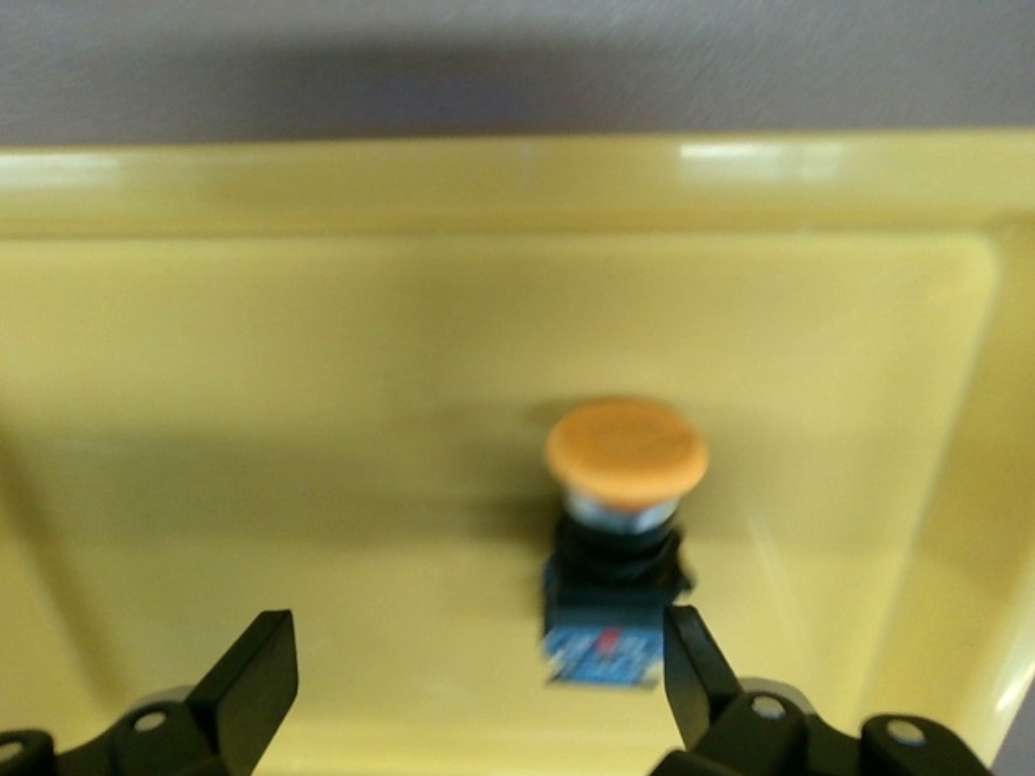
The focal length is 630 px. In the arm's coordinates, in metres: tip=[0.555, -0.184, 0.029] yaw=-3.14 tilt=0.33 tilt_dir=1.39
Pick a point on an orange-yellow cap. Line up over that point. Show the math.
Orange-yellow cap: at (625, 485)
Where the gripper would land: (491, 538)
Error right in the image ~ 0.035 m
Error up in the image ~ 0.040 m
Image right, in the arm's axes = (cos(yaw), sin(yaw)) = (cos(-3.14), sin(-3.14)) = (-1.000, -0.002)
Image up, in the arm's axes = (-sin(yaw), cos(yaw)) = (0.002, -1.000)
Move = error right * image right + error up * image up = 0.035 * (-1.000, -0.002) + 0.040 * (0.002, -1.000) = (-0.035, -0.040) m
New position = tip + move = (0.555, -0.184) + (-0.035, -0.040) = (0.520, -0.224) m
Length of the move = sqrt((-0.035)**2 + (-0.040)**2) = 0.053 m
Lined up before moving (within 0.02 m)? 0.053 >= 0.02, so no
